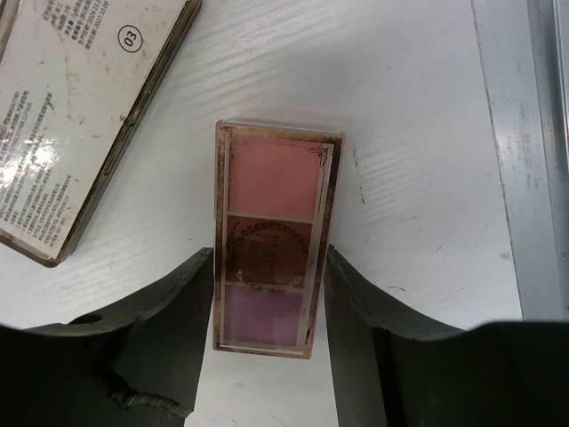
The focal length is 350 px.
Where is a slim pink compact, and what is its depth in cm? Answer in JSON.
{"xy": [274, 182], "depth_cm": 13.4}
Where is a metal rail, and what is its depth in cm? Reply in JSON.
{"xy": [524, 151], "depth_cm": 14.3}
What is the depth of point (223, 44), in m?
0.126
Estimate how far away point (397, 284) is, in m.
0.162
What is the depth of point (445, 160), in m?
0.140
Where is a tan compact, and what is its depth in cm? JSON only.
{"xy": [80, 116], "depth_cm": 12.6}
